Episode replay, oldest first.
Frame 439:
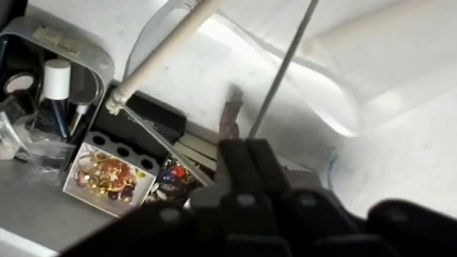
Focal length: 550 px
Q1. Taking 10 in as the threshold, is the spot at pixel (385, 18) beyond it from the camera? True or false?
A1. True

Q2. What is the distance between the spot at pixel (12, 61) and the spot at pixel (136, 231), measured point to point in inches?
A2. 23.7

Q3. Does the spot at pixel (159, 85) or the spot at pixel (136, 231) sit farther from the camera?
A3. spot at pixel (159, 85)

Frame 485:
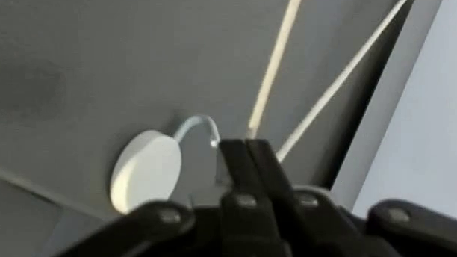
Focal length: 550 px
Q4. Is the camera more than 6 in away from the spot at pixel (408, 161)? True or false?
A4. True

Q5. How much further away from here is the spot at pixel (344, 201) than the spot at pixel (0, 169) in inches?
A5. 9.1

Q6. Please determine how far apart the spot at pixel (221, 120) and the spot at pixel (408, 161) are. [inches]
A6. 6.7

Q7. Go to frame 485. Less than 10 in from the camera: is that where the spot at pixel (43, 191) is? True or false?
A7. True

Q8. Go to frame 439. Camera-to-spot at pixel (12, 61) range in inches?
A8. 25.6

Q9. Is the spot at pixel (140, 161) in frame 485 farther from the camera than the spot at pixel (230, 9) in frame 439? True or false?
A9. False

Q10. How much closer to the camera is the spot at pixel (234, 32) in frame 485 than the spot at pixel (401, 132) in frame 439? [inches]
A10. 18.1

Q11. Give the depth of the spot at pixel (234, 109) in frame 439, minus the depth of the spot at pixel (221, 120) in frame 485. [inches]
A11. 17.9

